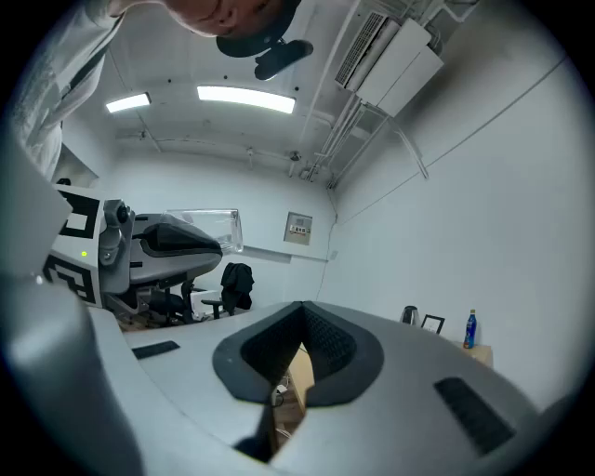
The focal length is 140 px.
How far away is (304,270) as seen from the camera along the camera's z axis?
7.522 ft

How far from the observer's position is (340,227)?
7.661 ft

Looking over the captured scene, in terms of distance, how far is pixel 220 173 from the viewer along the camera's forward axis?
228.1cm

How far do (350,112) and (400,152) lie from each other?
2.592ft

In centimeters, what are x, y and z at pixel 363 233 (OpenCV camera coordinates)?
(82.3, -1.4, 169.3)

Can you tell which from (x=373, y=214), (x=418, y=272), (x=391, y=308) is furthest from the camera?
(x=373, y=214)

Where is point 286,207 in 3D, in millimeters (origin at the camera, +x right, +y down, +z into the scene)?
(-217, -479, 2442)

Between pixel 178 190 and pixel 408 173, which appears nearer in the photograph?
pixel 408 173

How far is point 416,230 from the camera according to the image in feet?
3.25

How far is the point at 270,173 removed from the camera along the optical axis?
2.53 metres

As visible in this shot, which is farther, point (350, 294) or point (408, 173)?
point (350, 294)

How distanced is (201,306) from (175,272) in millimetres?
1728

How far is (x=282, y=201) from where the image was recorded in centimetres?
244.8

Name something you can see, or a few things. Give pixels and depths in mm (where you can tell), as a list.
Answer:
- kettle (409, 316): 736 mm
- cup (213, 225)
- blue bottle (470, 328)

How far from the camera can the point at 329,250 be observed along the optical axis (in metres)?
2.44

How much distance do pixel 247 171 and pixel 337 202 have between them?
5.907ft

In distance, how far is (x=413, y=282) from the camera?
0.91 m

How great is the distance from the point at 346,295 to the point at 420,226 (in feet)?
4.09
